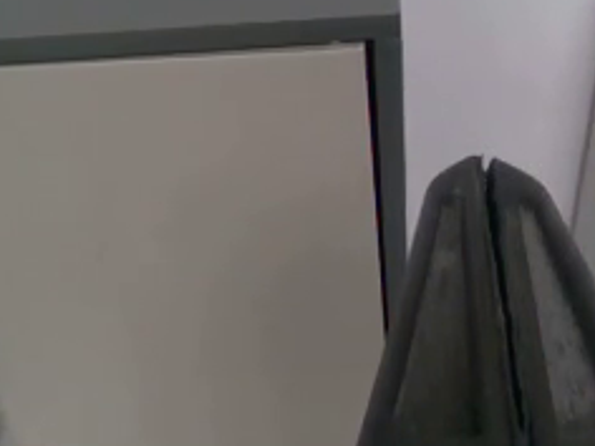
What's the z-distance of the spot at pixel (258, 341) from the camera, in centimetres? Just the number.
42.8

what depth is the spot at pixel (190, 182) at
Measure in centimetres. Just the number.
35.3

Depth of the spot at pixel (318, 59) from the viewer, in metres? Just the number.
0.312

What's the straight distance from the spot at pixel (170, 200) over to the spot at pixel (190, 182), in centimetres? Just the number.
1.4

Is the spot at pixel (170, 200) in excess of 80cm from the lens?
no

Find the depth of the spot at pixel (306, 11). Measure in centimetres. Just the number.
30.9

